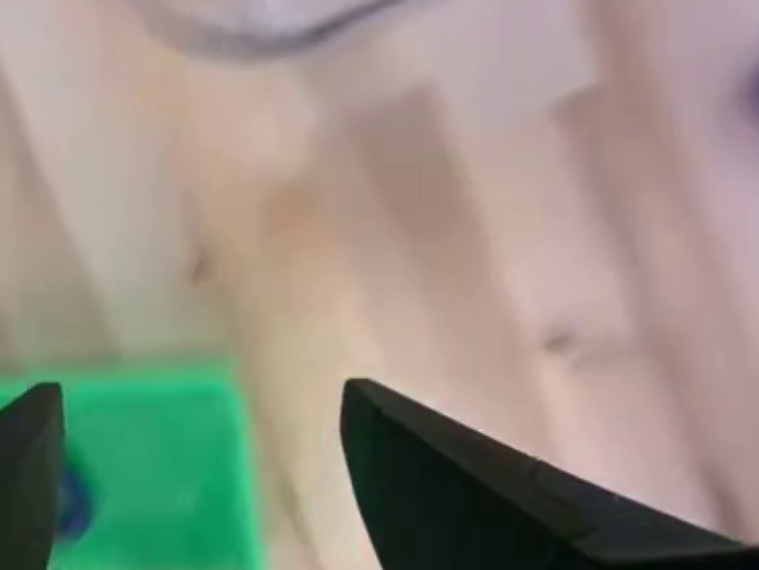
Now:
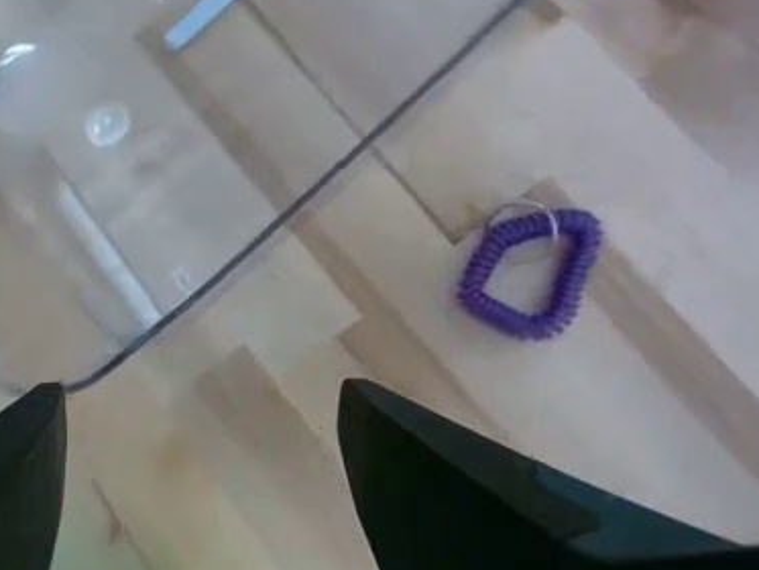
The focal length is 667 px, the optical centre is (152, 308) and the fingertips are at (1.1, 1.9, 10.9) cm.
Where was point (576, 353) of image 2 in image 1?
out of view
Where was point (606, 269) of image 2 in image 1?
out of view
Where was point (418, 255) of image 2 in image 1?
[722, 10]
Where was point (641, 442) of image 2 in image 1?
out of view
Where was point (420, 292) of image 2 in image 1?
[700, 64]
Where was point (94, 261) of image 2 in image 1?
out of view
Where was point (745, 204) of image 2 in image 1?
out of view
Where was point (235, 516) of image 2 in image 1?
[349, 286]
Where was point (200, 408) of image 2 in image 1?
[346, 151]
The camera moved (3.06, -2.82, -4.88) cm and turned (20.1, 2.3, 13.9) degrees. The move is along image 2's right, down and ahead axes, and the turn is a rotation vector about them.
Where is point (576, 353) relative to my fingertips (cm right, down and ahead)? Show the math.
Same point in image 1: out of view, so can't triangulate
Depth ≈ 24.4 cm
Right of the camera ≈ 15.7 cm
Down from the camera ≈ 1.7 cm
From the fingertips = (right, down, depth) − fingertips = (15.7, 1.7, 24.4) − (1.1, 1.9, 10.9) = (14.6, -0.2, 13.5) cm
Between the fingers? no
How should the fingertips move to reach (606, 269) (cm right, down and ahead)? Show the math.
Same point in image 1: out of view, so can't triangulate
Depth ≈ 24.3 cm
Right of the camera ≈ 16.8 cm
Down from the camera ≈ -1.4 cm
From the fingertips = (right, down, depth) − fingertips = (16.8, -1.4, 24.3) − (1.1, 1.9, 10.9) = (15.7, -3.3, 13.4) cm
Between the fingers? no
